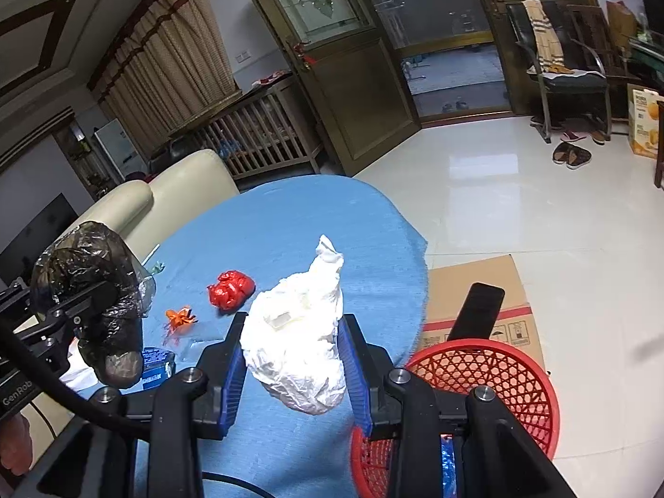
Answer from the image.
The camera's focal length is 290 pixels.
The depth of the desk at (286,211) is 710mm.
Measured in 3D, the distance from the desk at (286,211) to the red wrapper at (232,287) is 289mm.
Measured across, the red wrapper at (232,287) comes to 78mm.
In the real scene, the white bag at (300,335) and the orange scrap at (180,318) are separated by 477mm, point to point.
Of the two, the orange scrap at (180,318) and the white bag at (300,335), the farther is the orange scrap.
